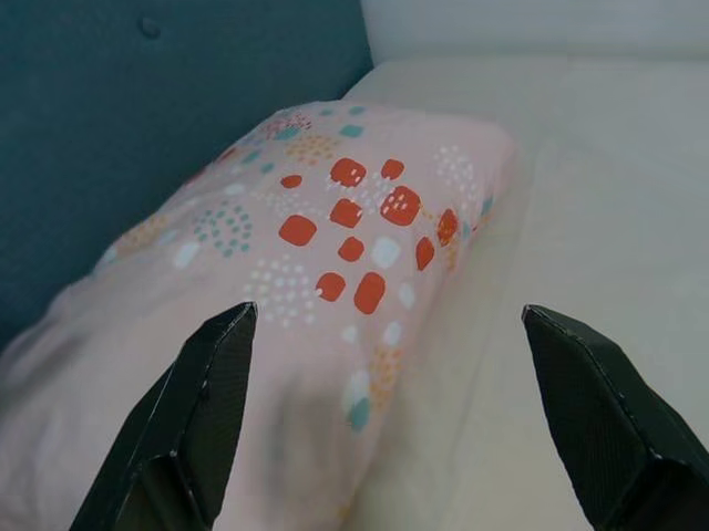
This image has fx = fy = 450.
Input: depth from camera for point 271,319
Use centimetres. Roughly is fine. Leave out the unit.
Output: 33
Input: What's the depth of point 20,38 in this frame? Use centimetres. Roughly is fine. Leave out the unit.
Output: 41
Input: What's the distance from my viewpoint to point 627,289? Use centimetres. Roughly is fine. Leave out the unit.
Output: 43
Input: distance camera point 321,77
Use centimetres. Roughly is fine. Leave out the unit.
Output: 83
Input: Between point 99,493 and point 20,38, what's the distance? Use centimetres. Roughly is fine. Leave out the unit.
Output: 50
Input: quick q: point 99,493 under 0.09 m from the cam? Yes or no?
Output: yes
